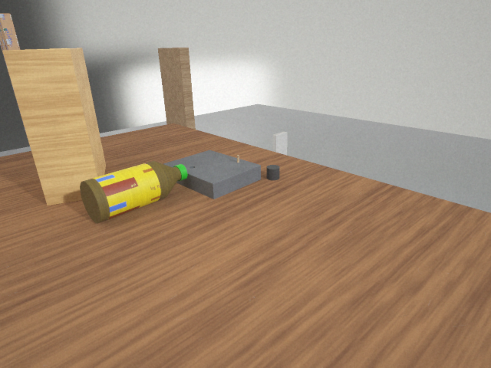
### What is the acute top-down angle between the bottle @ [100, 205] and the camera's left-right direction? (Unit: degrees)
46

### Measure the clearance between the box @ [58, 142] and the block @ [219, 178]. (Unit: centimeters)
12.2

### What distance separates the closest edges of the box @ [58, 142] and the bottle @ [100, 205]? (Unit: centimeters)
4.8

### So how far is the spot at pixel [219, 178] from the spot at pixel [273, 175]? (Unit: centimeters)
12.0

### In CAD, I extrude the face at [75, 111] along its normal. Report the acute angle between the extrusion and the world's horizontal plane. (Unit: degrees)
0

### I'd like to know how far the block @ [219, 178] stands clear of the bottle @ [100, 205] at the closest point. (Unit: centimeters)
0.6

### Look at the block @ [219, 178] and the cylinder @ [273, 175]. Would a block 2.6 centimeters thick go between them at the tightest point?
no

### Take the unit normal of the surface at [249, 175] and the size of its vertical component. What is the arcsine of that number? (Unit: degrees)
0

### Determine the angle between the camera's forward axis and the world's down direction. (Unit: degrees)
67

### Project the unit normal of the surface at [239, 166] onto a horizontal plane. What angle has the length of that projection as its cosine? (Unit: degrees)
90

